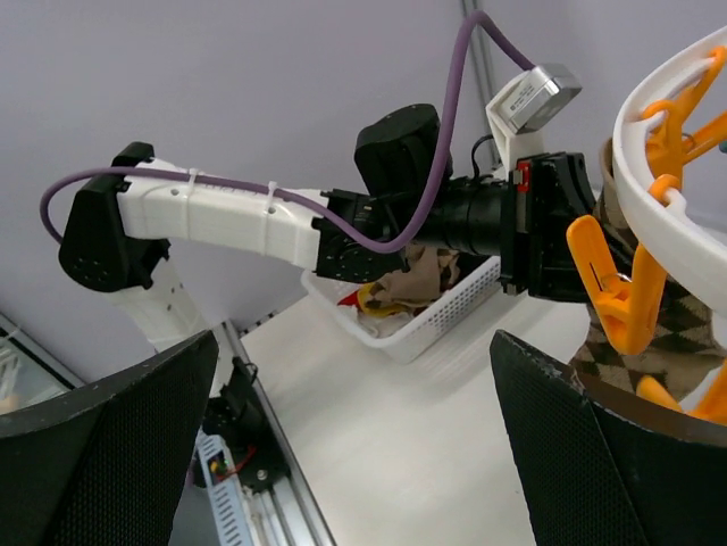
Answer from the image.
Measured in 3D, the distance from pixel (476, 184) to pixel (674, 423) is 11.4in.
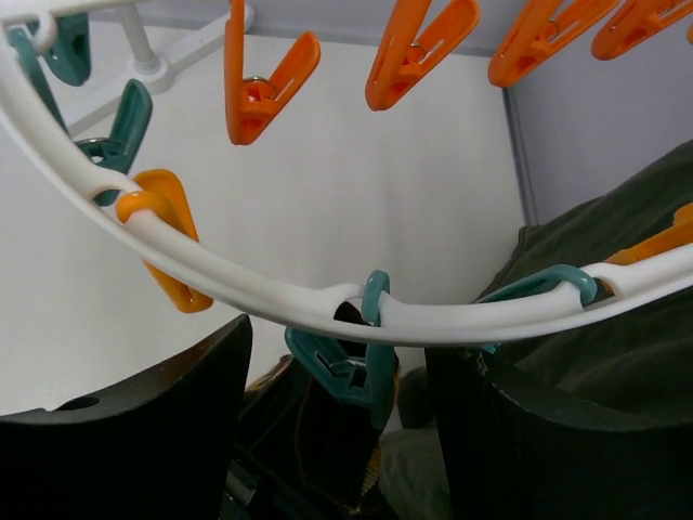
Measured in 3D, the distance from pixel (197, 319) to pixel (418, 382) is 10.8in.
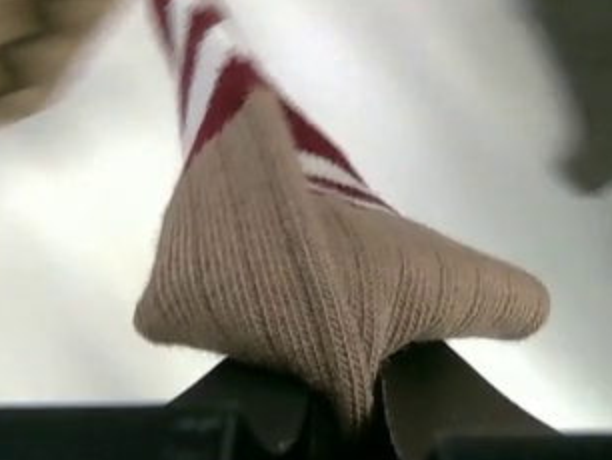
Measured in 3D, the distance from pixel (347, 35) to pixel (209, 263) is 19.4in.
